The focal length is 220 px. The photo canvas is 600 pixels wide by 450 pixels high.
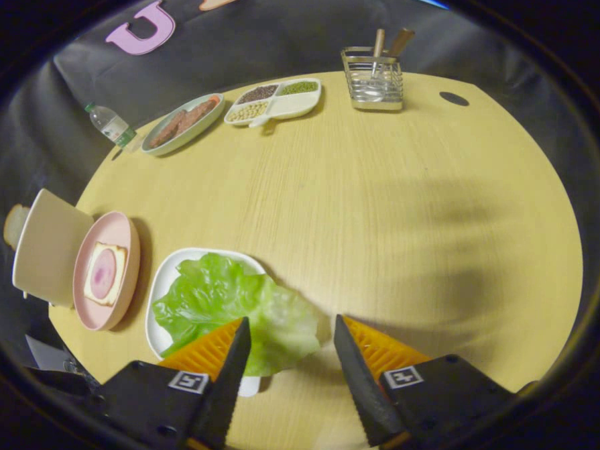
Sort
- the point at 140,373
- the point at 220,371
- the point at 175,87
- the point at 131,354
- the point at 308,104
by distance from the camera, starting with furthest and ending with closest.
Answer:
the point at 175,87
the point at 308,104
the point at 131,354
the point at 220,371
the point at 140,373

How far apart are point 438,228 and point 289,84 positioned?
0.405 meters

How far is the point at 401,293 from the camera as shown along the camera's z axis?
164mm

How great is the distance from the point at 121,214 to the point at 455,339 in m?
0.451

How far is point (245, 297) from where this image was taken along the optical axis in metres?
0.160

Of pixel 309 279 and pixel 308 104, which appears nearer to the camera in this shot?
pixel 309 279

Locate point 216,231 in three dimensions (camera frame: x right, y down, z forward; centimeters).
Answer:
(-9.5, 0.8, 23.8)

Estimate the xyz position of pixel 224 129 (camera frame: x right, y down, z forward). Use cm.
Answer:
(-13.3, -19.7, 34.4)

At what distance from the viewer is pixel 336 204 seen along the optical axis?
219mm

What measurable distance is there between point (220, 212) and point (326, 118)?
218 mm

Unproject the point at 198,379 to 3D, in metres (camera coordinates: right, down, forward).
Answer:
(-0.040, 0.069, 0.058)

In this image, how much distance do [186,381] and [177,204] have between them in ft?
0.918

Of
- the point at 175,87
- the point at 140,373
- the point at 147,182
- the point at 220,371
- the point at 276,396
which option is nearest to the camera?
the point at 140,373

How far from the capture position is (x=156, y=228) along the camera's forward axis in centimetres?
27.1

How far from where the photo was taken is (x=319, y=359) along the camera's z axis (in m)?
0.151

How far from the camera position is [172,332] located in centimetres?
15.4

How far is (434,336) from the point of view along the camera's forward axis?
13.6cm

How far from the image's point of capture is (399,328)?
0.489 ft

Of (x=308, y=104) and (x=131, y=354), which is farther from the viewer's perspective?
(x=308, y=104)

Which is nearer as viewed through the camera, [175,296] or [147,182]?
[175,296]

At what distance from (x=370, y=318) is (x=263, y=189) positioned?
0.192 metres

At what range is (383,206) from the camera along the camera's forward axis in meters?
0.206

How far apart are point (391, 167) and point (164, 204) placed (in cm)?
31.6
